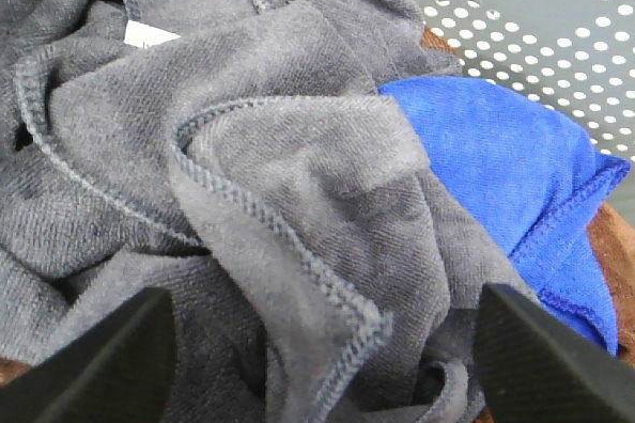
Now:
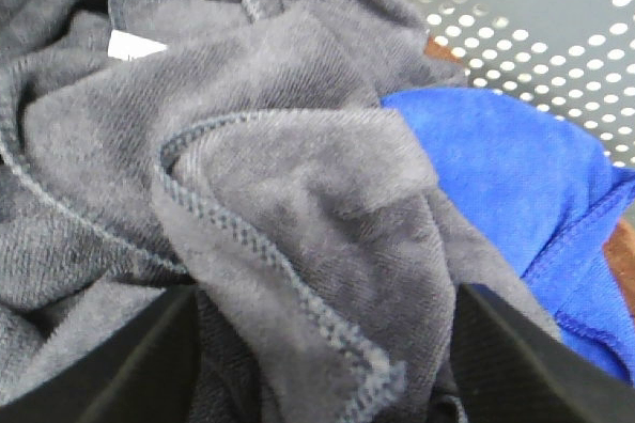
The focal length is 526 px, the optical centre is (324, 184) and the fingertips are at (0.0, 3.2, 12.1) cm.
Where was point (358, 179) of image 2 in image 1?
[356, 162]
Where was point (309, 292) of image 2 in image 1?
[311, 255]
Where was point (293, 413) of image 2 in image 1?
[295, 368]
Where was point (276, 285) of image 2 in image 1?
[281, 252]
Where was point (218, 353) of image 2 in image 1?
[228, 316]
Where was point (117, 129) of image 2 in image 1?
[135, 113]
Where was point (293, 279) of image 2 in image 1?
[297, 244]
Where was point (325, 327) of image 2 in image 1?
[325, 285]
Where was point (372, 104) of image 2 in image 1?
[370, 91]
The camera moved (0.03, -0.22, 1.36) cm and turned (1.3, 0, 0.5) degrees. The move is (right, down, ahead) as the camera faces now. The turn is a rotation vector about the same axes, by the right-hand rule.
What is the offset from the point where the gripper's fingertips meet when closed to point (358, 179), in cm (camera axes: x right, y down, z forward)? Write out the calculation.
Match in image 1: (356, 162)
Lens distortion: small
Corrected for the turn = (356, 162) rotated by (-1.3, 0, -0.5) degrees = (356, 174)
Shift in y = 174 - 179 = -5 px, too small to triangulate
Estimated depth ≈ 16.4 cm
Right of the camera = (x - centre x) * depth / focal length = (358 - 324) * 16.4 / 526 = 1.1 cm
Down from the camera = (y - centre y) * depth / focal length = (179 - 184) * 16.4 / 526 = -0.2 cm
From the fingertips = (right, down, depth) - fingertips = (1.1, -0.2, 16.4) - (0.0, 3.2, 12.1) = (1.1, -3.4, 4.3) cm
Is that point where the fingertips would close? no
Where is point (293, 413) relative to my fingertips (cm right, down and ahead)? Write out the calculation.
Match in image 1: (295, 368)
Lens distortion: small
Corrected for the turn = (295, 368) rotated by (-1.3, 0, -0.5) degrees = (296, 382)
Shift in y = 382 - 413 = -31 px
Pixels from centre = 382 - 184 = 198 px
Depth = (focal length * move down - pixels from centre * move ahead) / shift = (526 * (-0.22) - 198 * 1.36) / (-31) = (-115.72 - 269.28) / (-31) = -385 / (-31) = 12.4 cm
Right of the camera = (x - centre x) * depth / focal length = (293 - 324) * 12.4 / 526 = -0.7 cm
Down from the camera = (y - centre y) * depth / focal length = (413 - 184) * 12.4 / 526 = 5.4 cm
From the fingertips = (right, down, depth) - fingertips = (-0.7, 5.4, 12.4) - (0.0, 3.2, 12.1) = (-0.7, 2.2, 0.3) cm
Is that point where the fingertips would close? no
